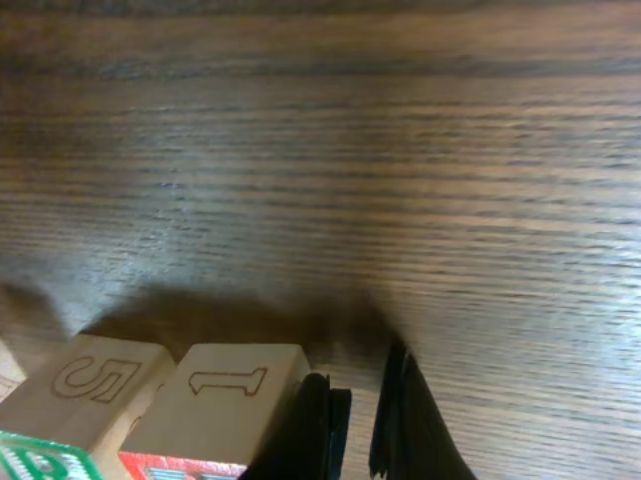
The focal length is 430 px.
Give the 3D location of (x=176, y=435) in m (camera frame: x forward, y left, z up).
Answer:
(0.082, 0.027, -0.037)

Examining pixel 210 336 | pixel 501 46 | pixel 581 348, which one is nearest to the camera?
pixel 501 46

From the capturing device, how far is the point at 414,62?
6.4cm

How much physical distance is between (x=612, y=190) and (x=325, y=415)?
0.193 ft

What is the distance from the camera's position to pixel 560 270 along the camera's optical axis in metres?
0.074

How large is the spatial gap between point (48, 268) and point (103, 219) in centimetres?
2.7

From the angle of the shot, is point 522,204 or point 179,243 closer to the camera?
point 522,204

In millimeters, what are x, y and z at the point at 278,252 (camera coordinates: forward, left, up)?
(89, 8, -3)

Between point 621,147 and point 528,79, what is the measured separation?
1.8 cm

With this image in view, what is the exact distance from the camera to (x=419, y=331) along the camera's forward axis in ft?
0.293

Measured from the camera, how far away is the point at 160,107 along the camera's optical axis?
0.260 feet

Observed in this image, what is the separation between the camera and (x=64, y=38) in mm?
77

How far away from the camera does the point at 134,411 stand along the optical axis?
97mm

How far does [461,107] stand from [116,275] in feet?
0.279

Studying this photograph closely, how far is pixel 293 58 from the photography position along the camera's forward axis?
69 mm

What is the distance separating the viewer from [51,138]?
0.293 ft

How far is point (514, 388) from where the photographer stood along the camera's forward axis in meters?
0.090

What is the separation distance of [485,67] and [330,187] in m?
0.032

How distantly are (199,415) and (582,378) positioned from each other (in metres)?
0.076

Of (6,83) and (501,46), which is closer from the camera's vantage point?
(501,46)

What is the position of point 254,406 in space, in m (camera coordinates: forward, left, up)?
(0.086, 0.013, -0.033)

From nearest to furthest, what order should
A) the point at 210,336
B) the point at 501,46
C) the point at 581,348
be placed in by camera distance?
1. the point at 501,46
2. the point at 581,348
3. the point at 210,336

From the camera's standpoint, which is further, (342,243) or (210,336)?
(210,336)
